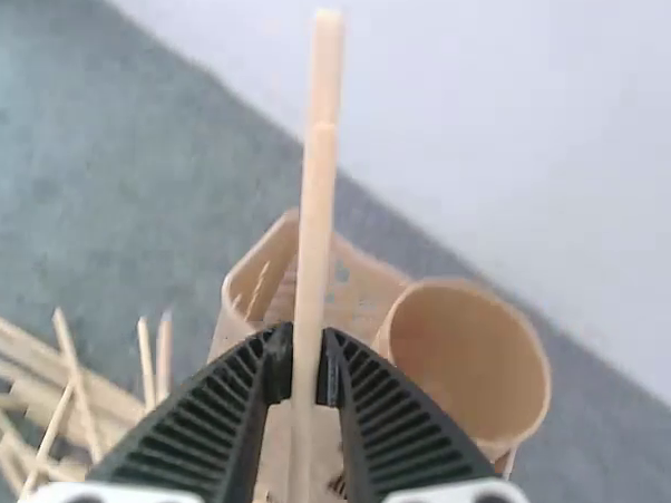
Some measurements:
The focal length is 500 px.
Say the depth of the stacked tan paper cups seen at 468,363. Round it.
=> I'd say 10 inches.
How far back from the lens is the point at 449,29? Round it.
=> Its depth is about 16 inches.
What depth would a depth sensor at the camera report for the beige slotted plastic basket seen at 246,289? Round it.
=> 10 inches from the camera.
whats closer to the camera the point at 276,360 or the point at 502,174
=> The point at 276,360 is closer to the camera.
Not the pixel distance, the real one: how far is the stacked tan paper cups seen at 468,363 from the beige slotted plastic basket seen at 246,289? Round it.
=> About 5 inches apart.
Say which is nearer to the lens: the point at 346,311 or the point at 205,470.
=> The point at 205,470 is nearer the lens.
In this picture, how far from the camera is the point at 114,203? Round it.
=> It's about 16 inches away.
How far apart are the point at 205,470 and the point at 449,29 in real space, point to point? Round it.
=> roughly 16 inches
